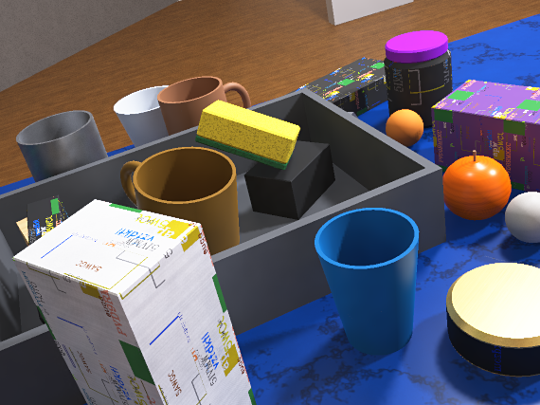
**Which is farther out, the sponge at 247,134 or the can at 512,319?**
the sponge

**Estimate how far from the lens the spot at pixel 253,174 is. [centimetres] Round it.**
roughly 61 centimetres

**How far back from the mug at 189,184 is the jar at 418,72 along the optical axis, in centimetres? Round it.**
roughly 11 centimetres

